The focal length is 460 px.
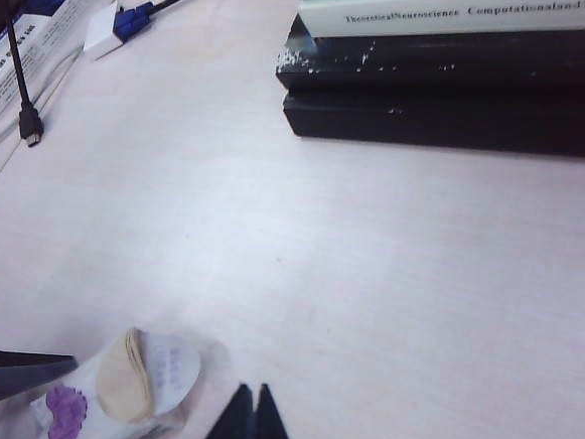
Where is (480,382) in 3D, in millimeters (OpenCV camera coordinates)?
(78, 67, 190)

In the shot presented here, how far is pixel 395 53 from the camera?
23.0 centimetres

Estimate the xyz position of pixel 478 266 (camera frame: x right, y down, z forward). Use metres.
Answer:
(0.087, 0.022, 0.212)

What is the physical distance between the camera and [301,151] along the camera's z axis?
0.965 feet

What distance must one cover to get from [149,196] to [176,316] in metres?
0.104

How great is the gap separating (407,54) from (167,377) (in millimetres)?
201

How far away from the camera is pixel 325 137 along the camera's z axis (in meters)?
0.286

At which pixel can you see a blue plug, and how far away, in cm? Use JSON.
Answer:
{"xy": [135, 20], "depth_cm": 45.6}

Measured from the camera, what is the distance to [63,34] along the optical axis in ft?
1.771

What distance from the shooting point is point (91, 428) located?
22.8 cm

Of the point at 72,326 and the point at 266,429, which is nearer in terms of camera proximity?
the point at 266,429

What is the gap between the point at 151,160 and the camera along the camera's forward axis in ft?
1.174

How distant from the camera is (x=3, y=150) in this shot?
0.472m

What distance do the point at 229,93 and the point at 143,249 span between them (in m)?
0.136

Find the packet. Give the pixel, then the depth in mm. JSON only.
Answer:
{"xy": [115, 403], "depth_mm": 229}

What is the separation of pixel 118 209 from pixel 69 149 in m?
0.113

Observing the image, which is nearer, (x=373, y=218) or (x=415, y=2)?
(x=415, y=2)

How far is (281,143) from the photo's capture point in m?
0.305

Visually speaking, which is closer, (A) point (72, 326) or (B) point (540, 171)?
(B) point (540, 171)

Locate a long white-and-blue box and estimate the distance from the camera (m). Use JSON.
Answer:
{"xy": [28, 40], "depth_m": 0.523}
